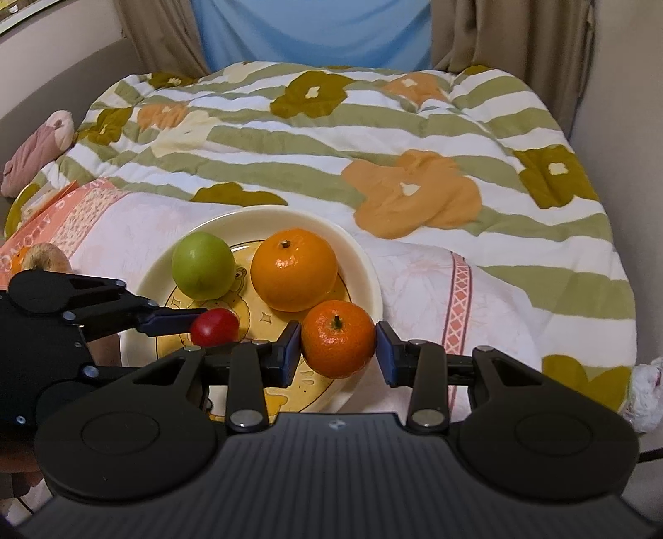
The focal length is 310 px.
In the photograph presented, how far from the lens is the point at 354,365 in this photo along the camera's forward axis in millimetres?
124

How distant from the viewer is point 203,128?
0.811 m

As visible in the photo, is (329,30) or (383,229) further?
(329,30)

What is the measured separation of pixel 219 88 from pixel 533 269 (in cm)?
120.9

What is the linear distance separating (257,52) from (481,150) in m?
1.243

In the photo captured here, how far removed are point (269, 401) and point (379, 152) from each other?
0.588m

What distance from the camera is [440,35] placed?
87.3 centimetres

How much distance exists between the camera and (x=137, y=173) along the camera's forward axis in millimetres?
771

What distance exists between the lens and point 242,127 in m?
0.771

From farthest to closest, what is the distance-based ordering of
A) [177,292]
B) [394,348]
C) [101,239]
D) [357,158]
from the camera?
[357,158] → [101,239] → [177,292] → [394,348]

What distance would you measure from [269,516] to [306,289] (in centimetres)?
17.0

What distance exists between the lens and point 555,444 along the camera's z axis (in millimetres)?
40

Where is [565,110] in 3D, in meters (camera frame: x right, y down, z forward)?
(0.898, -0.575, 0.854)

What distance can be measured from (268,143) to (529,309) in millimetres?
681

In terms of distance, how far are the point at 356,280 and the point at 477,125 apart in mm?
636

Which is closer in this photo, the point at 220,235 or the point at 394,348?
the point at 394,348

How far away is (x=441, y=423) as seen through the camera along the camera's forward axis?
0.182 feet

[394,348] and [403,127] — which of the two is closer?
[394,348]

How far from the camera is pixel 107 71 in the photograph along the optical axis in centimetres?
100.5

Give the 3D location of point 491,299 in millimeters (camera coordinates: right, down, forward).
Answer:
(122, 33, 219)

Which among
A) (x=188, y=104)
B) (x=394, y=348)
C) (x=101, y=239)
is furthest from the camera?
(x=188, y=104)

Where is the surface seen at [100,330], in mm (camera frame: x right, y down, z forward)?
(-133, 42, 134)

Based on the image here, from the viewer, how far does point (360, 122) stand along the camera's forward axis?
2.255 feet
